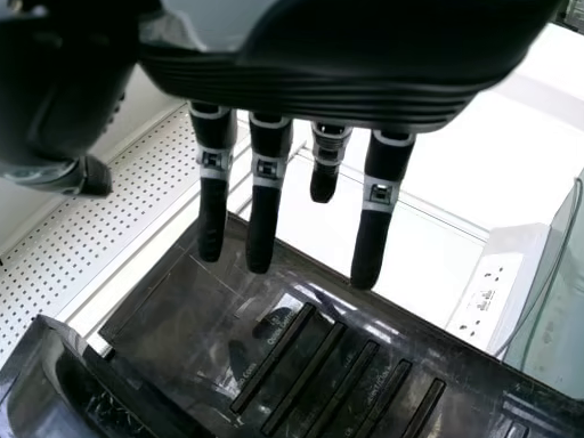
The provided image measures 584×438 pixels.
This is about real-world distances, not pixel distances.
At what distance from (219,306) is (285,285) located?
36mm

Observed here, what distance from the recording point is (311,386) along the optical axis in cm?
18.8

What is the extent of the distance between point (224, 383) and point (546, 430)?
6.23 inches

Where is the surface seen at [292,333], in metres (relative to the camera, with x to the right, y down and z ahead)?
(0.000, 0.056, 0.202)

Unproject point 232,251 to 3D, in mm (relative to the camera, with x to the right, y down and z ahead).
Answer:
(-33, 18, 232)

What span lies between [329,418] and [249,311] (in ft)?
0.22

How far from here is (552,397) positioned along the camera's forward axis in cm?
16.8

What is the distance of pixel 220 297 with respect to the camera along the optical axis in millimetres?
217

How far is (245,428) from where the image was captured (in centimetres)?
18.0

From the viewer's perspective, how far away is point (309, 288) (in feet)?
0.71

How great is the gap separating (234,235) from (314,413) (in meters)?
0.11

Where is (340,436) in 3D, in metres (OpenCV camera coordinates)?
(0.022, 0.099, 0.174)

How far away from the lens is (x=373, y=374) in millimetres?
189

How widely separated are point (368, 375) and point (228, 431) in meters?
0.07

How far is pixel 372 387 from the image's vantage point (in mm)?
185

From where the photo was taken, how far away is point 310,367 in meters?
0.19

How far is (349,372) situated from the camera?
19.1cm
